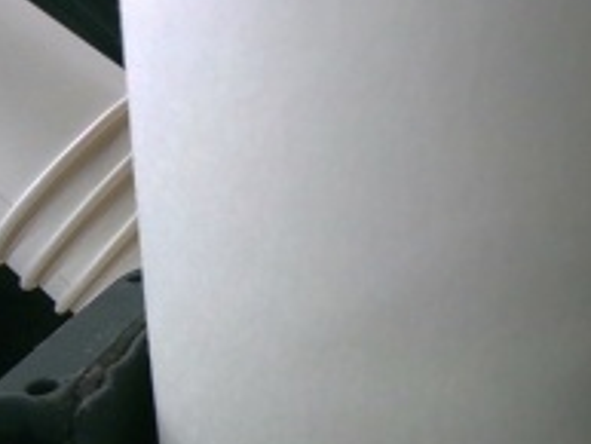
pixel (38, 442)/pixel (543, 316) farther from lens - pixel (38, 442)
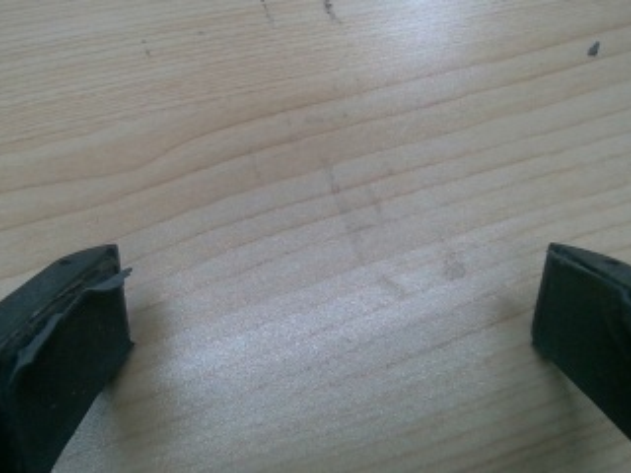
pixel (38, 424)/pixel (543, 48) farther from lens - pixel (543, 48)
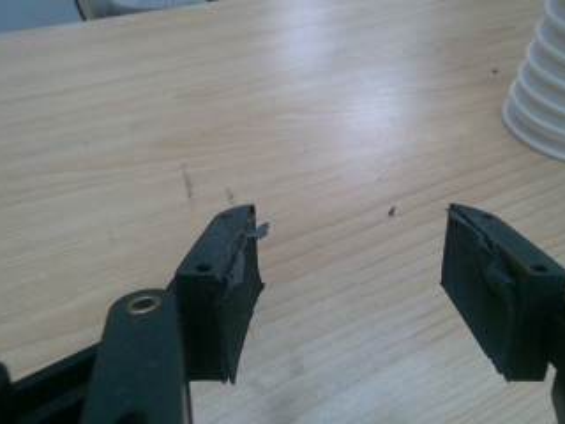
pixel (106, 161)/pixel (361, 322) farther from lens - pixel (106, 161)
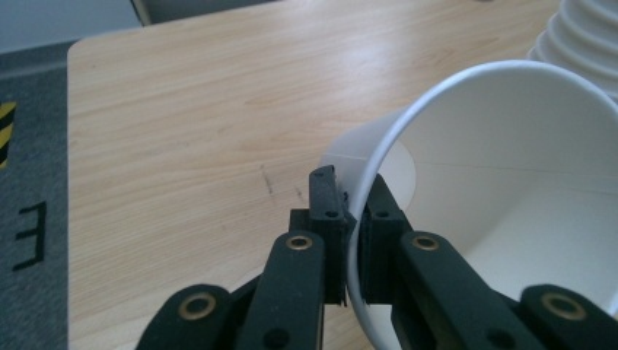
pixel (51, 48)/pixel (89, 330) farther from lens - pixel (51, 48)
